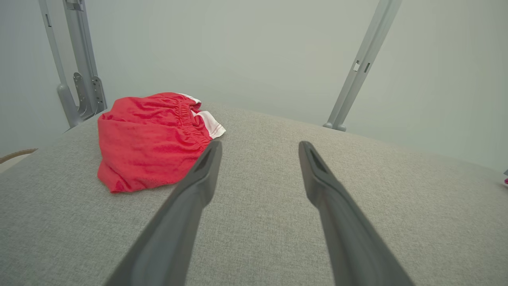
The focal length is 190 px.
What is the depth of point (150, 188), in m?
0.22
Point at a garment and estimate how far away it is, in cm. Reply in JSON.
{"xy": [157, 132], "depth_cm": 24.6}
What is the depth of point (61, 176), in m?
0.22
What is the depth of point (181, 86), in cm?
73.5
